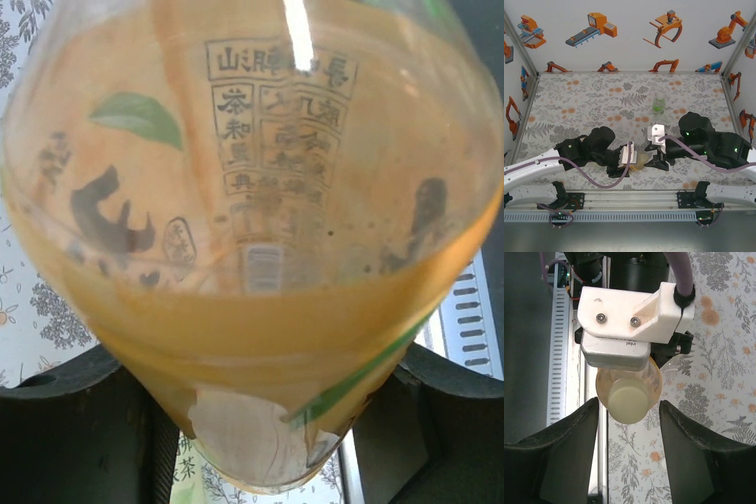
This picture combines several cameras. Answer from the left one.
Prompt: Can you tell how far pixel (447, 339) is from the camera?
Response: Roughly 12.4in

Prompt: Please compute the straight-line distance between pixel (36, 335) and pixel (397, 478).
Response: Roughly 12.7in

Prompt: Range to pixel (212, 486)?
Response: Roughly 12.3in

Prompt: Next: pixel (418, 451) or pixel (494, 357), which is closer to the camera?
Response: Pixel (418, 451)

